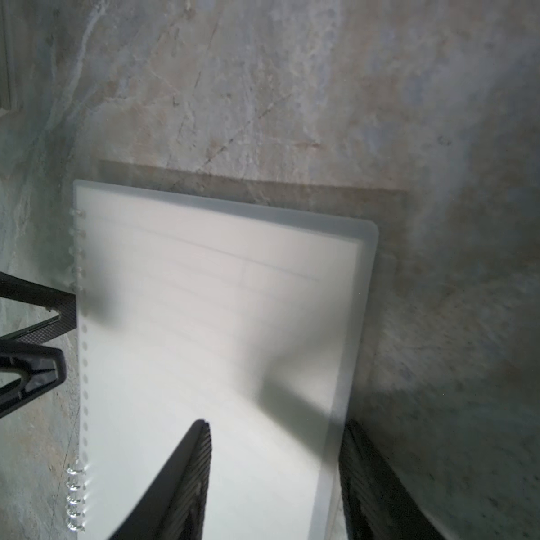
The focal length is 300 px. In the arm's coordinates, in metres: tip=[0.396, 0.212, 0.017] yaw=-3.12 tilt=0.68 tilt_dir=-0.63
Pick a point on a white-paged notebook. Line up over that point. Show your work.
White-paged notebook: at (222, 291)
Going straight down, the gripper lands at: (294, 416)
Error right in the image: about -0.029 m
Error up in the image: about 0.041 m
Image right, in the arm's axes = (cos(yaw), sin(yaw)) = (cos(-3.12), sin(-3.12)) = (-1.000, -0.022)
Image up, in the arm's axes = (-sin(yaw), cos(yaw)) = (0.022, -1.000)
Move = error right * image right + error up * image up = -0.029 * (-1.000, -0.022) + 0.041 * (0.022, -1.000) = (0.030, -0.040) m
New position = tip + move = (0.396, 0.212) + (0.030, -0.040) = (0.426, 0.172) m
Length of the move = sqrt(0.030^2 + (-0.040)^2) = 0.050 m
Lined up already (within 0.02 m)? 0.050 >= 0.02, so no
